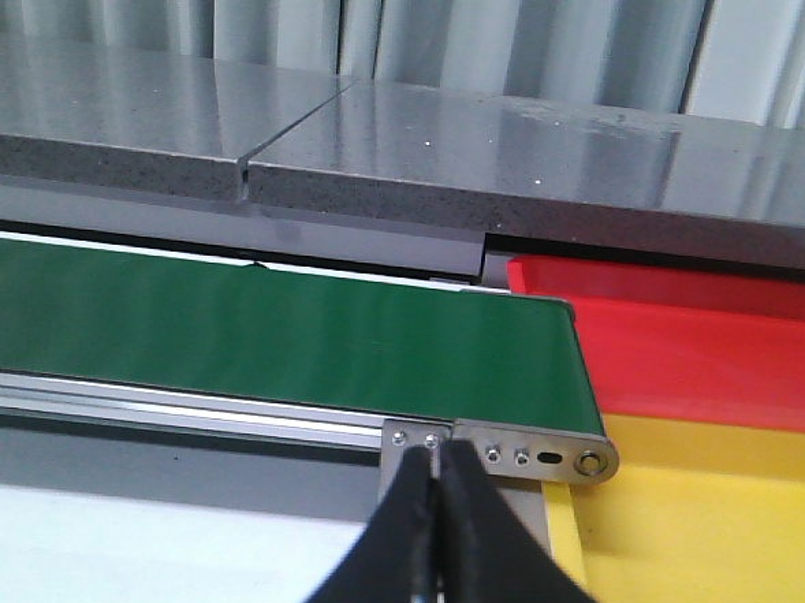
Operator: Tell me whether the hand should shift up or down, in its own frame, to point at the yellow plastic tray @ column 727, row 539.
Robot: Move the gripper down.
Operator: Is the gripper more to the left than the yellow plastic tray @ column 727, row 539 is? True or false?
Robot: true
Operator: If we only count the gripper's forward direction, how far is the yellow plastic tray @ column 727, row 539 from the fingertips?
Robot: About 20.1 cm along the axis.
